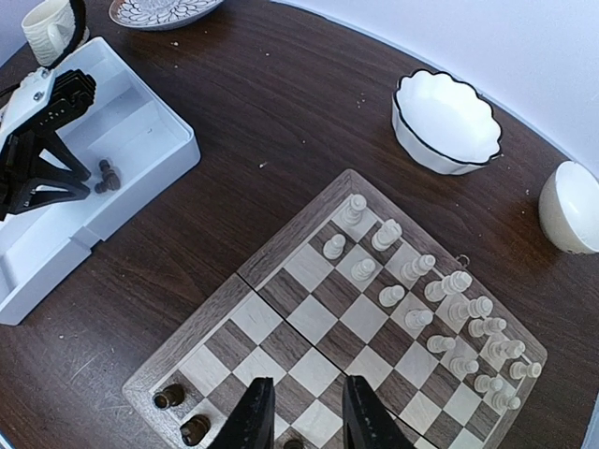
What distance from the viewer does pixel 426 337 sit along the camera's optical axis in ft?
0.79

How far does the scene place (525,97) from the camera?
382 mm

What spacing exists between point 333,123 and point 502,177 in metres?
0.22

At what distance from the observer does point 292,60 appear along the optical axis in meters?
0.38

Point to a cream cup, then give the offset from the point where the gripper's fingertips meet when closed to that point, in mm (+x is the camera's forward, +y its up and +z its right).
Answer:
(571,206), offset (222, 75, 349)

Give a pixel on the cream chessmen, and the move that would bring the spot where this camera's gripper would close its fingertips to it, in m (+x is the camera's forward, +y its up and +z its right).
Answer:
(441, 309), offset (0.160, -0.021, 0.117)

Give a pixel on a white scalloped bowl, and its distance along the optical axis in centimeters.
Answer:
(444,122), 35.7 centimeters

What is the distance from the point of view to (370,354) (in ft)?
0.76

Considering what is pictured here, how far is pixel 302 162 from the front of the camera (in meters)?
0.32

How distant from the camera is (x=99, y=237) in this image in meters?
0.26

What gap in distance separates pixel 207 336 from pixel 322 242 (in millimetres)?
120

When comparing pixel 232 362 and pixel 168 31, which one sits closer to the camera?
pixel 232 362

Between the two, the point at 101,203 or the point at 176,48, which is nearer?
the point at 101,203

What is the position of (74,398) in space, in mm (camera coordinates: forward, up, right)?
(209, -164, -213)

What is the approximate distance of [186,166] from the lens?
29.7 centimetres

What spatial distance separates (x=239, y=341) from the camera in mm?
228

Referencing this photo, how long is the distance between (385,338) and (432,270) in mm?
75

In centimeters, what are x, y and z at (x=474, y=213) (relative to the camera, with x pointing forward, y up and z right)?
(32.0, 0.9, 18.9)

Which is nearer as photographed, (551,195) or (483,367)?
(483,367)

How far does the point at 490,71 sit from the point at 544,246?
0.27m
